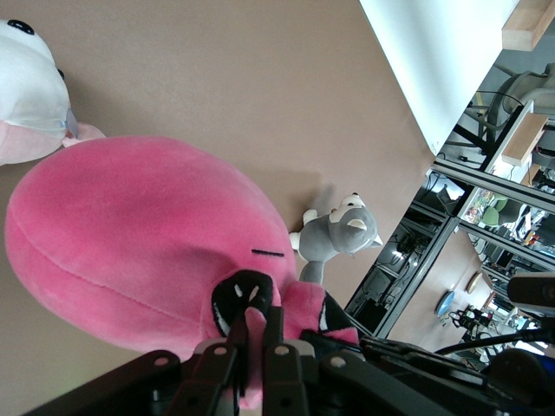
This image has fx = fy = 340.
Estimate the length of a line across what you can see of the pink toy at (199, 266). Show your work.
Real size: about 21.4 cm
Opposite edges: (19, 183), (356, 339)
Size in the image = sqrt((356 - 19)^2 + (339 - 183)^2) = 371 px
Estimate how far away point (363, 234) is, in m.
0.72
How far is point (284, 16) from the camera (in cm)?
54.3
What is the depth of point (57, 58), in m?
0.38
